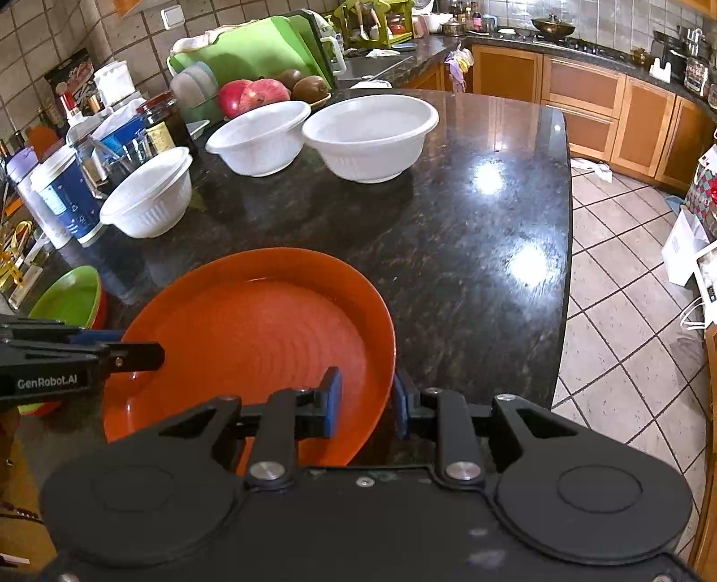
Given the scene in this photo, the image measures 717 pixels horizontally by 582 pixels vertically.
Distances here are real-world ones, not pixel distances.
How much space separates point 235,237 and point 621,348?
151.9cm

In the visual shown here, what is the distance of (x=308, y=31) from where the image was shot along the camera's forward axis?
553 mm

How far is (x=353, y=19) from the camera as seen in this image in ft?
4.539

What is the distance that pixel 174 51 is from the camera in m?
0.572

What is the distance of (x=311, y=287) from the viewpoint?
199 mm

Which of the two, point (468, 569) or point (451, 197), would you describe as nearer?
point (468, 569)

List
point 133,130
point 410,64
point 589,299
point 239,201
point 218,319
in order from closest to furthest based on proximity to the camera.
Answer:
point 218,319 < point 239,201 < point 133,130 < point 410,64 < point 589,299

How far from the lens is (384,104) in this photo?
0.319 metres

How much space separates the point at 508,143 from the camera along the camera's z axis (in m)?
0.343

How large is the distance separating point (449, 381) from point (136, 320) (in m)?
0.202

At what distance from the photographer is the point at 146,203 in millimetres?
274

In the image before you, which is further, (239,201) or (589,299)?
(589,299)

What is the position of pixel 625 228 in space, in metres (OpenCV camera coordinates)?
(1.563, -0.410, 1.562)

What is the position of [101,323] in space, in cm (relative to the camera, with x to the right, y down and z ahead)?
(-26.0, 2.7, 25.0)

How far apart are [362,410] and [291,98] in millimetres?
549

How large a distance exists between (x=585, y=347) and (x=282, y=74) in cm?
142.0

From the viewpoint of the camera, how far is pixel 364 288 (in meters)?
0.173
